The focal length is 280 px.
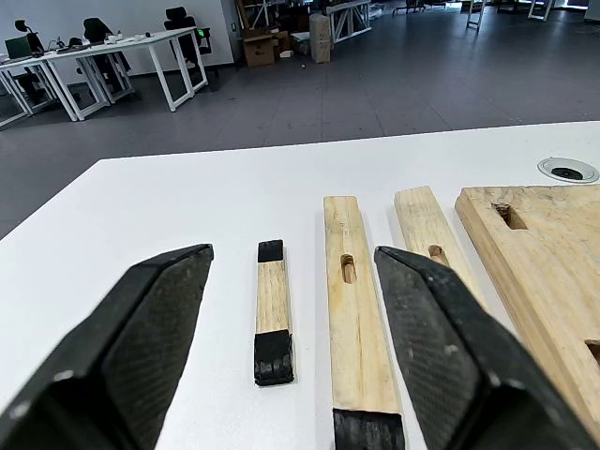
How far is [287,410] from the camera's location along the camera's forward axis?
178mm

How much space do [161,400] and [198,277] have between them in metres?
0.034

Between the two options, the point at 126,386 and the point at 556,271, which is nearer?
the point at 126,386

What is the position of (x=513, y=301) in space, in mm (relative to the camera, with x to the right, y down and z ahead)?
(149, 43, 199)

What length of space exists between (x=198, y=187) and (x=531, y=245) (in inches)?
14.83

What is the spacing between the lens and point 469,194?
277 mm

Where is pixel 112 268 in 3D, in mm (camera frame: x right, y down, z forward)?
(-195, 29, 294)

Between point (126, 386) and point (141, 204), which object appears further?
point (141, 204)

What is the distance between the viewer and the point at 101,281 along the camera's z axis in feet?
0.921

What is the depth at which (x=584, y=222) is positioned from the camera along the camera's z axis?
23.2 centimetres

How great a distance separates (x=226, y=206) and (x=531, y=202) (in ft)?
1.044

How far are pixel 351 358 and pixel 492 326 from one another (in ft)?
0.431

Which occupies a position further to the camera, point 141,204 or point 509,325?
point 141,204

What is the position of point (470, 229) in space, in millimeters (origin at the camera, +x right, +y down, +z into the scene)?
(159, -11, 267)

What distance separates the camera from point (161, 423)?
6.6cm

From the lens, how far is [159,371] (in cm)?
6.6

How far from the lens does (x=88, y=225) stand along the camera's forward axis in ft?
1.175

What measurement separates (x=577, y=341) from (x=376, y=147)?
0.336 meters

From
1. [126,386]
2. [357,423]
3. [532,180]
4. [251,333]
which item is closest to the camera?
[126,386]

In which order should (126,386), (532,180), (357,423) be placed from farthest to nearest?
(532,180) → (357,423) → (126,386)

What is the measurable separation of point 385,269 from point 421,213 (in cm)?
20.4

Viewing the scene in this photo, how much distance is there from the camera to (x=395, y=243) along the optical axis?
0.274m

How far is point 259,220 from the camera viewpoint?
1.074 ft
